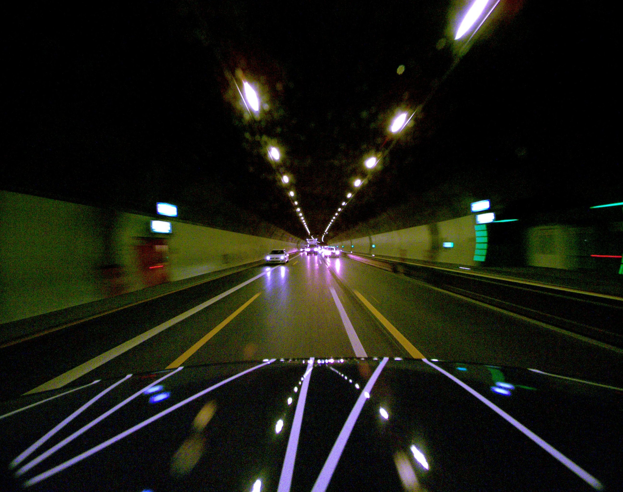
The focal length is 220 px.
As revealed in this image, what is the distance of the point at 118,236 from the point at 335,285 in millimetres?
8343

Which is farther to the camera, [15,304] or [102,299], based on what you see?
[102,299]

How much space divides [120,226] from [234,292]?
4692 mm

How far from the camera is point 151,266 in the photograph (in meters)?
9.57

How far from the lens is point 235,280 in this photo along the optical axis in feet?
38.8

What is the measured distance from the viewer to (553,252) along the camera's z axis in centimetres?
984

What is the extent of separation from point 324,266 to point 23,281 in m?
15.0

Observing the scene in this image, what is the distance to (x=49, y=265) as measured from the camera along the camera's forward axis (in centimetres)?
592

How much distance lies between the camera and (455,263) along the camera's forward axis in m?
14.7

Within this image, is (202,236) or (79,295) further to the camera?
(202,236)

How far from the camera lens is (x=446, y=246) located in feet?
52.5

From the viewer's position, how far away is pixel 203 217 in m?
13.2

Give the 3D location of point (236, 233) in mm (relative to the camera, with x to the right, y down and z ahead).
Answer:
(-6763, -1318, 19379)

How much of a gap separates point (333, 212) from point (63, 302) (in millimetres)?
36823

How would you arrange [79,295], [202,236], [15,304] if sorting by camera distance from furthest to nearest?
[202,236] → [79,295] → [15,304]

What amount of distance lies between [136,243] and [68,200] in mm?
2977

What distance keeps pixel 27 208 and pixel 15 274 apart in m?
1.61

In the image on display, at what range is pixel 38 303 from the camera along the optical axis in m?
5.55

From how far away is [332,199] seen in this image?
3009cm

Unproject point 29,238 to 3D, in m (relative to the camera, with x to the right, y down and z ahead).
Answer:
(-7.12, -0.24, 5.50)

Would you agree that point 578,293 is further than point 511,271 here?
No

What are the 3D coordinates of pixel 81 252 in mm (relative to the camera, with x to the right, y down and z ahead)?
(-7090, 131, 6714)

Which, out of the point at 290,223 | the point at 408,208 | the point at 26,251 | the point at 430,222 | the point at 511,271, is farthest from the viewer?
the point at 290,223
